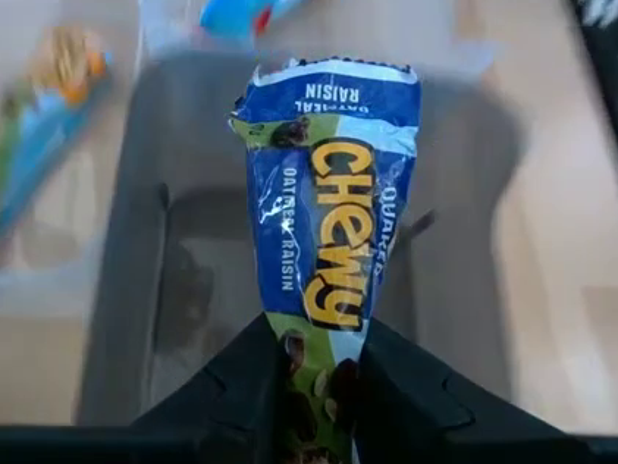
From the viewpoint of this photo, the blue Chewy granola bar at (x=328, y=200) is 79 mm away.
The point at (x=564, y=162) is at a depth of 283 mm.
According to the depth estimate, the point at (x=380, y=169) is 81 mm from the camera.
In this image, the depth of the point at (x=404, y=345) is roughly 86 mm.
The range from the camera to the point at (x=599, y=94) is 313 mm.
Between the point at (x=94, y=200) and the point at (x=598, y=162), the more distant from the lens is the point at (x=598, y=162).
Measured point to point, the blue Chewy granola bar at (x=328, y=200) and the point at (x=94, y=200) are 164 mm apart.
